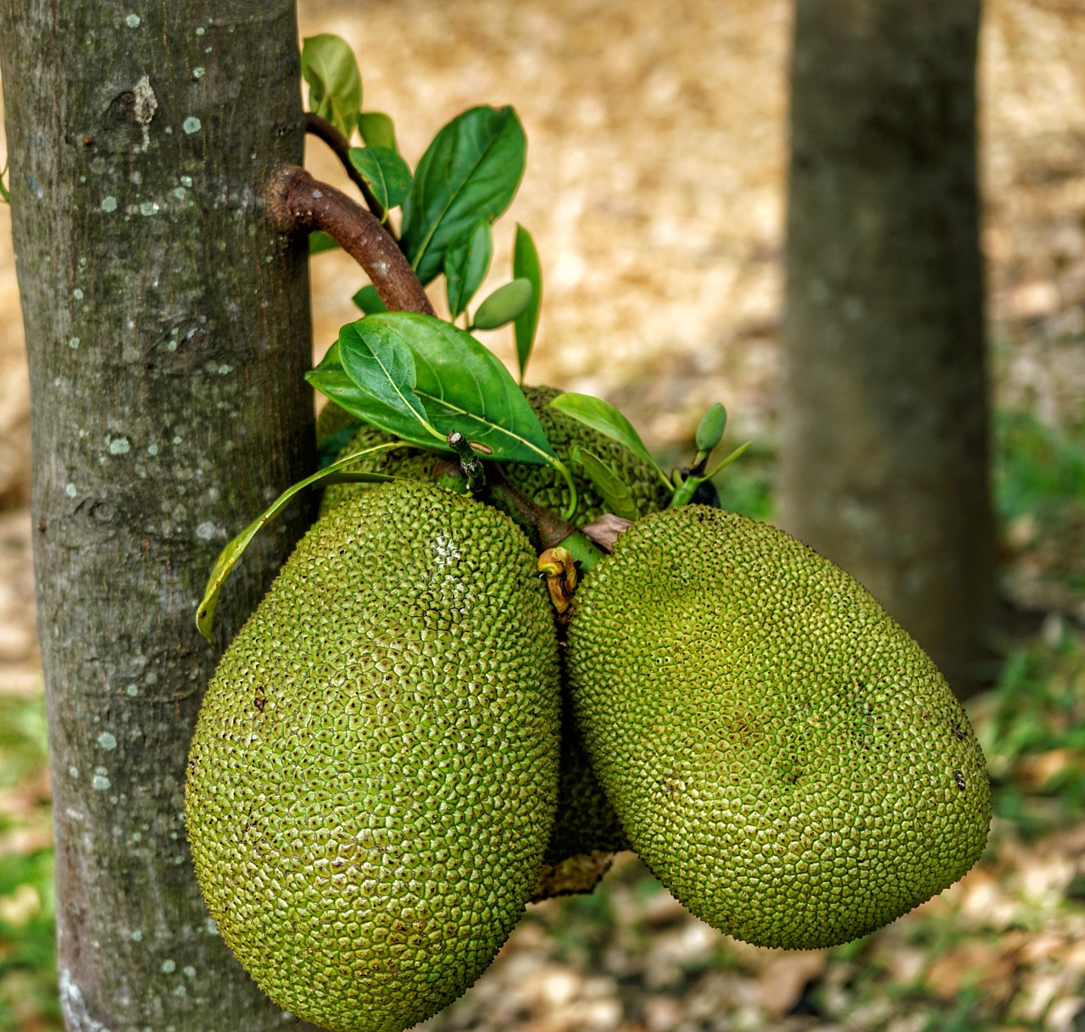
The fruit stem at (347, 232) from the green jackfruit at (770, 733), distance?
46 cm.
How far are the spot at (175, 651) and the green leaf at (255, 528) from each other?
12 cm.
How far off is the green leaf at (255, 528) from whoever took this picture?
126 cm.
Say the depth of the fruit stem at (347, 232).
131 cm.
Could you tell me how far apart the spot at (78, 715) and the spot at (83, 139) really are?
41 cm.
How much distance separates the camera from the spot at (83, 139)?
122 cm.
